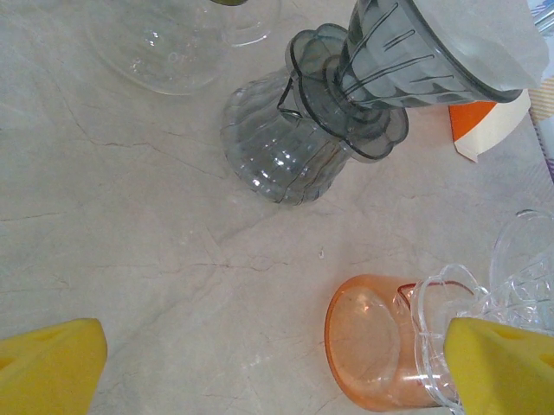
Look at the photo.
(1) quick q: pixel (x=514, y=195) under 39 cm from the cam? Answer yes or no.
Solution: no
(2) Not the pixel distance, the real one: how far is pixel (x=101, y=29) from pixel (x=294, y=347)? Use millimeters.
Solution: It's about 272 mm.
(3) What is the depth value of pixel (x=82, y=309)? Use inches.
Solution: The camera is 7.4 in from pixel (x=82, y=309).
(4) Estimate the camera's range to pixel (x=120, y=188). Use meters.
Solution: Roughly 0.219 m.
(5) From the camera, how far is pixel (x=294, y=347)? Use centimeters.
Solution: 25.0 cm or so.
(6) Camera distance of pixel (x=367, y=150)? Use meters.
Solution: Its depth is about 0.200 m.
